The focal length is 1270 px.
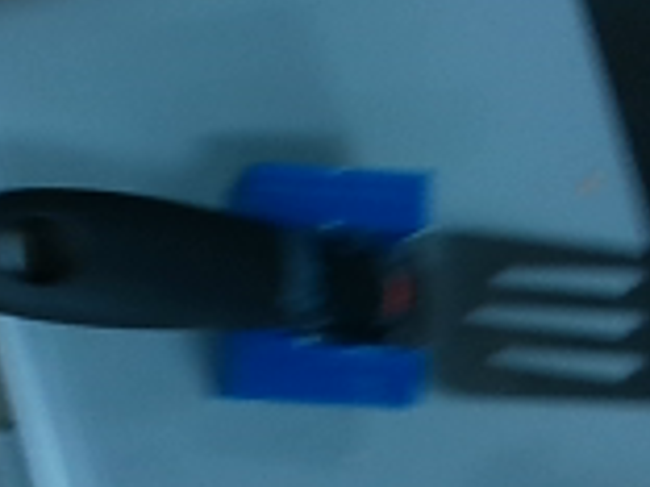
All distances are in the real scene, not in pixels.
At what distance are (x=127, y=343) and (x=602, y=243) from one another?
0.143m

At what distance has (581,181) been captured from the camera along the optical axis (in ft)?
1.177

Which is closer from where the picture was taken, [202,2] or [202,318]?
[202,318]

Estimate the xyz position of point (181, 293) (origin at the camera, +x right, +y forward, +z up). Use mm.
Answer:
(-27, 235, -9)

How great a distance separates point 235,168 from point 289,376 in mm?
64

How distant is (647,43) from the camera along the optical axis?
56.2 cm

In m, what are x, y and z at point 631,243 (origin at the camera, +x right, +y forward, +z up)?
(0.086, 0.366, 0.000)

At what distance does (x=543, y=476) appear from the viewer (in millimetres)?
342

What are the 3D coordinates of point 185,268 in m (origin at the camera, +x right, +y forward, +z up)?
(-0.026, 0.235, -0.005)

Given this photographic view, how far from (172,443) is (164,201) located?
7.5cm

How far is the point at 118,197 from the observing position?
0.235 metres

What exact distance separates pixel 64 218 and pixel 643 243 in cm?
19.8

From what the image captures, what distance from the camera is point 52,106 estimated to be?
0.287 meters

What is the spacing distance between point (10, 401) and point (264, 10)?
0.114 m

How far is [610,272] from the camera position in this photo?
360 millimetres

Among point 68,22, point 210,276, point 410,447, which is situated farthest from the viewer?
point 410,447

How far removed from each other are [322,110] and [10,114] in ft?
0.263

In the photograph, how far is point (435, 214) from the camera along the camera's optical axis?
33.4 centimetres

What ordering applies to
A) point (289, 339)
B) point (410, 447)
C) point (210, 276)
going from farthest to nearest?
point (410, 447), point (289, 339), point (210, 276)

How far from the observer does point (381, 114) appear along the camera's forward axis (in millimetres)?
329

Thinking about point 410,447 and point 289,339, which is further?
point 410,447

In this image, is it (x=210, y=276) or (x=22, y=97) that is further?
(x=22, y=97)

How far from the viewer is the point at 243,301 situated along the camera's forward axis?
0.246m
